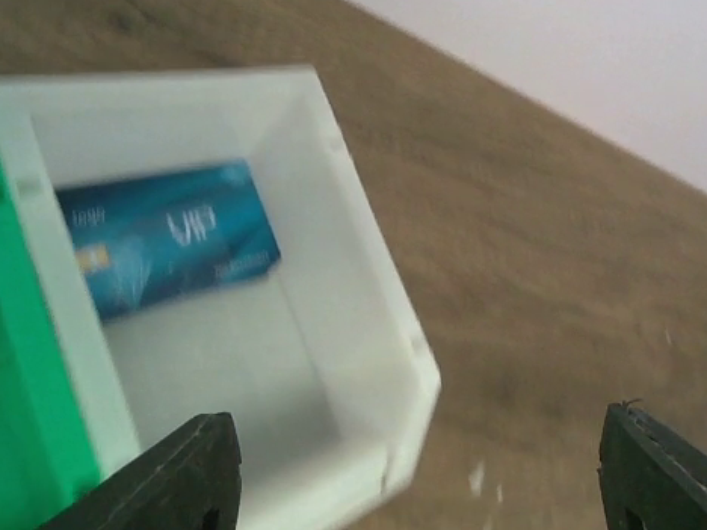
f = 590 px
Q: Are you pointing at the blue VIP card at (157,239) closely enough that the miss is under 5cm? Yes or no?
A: No
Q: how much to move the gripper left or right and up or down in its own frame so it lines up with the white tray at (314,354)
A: Left: 1.9in and down: 3.9in
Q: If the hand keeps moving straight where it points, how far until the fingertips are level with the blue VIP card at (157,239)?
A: 6.0in
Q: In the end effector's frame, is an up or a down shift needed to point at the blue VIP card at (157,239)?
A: Down
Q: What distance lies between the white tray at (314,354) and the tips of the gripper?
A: 7.6in
